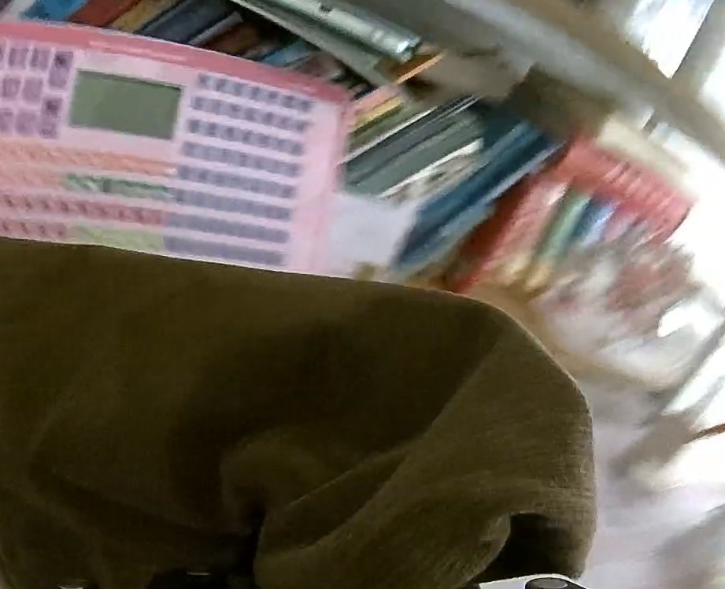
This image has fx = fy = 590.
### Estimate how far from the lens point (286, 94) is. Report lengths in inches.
15.4

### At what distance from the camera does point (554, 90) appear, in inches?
21.9

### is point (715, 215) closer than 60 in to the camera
yes

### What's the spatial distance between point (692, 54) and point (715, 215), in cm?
28.9

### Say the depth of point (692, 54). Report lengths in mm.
383

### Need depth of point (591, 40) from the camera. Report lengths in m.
0.381

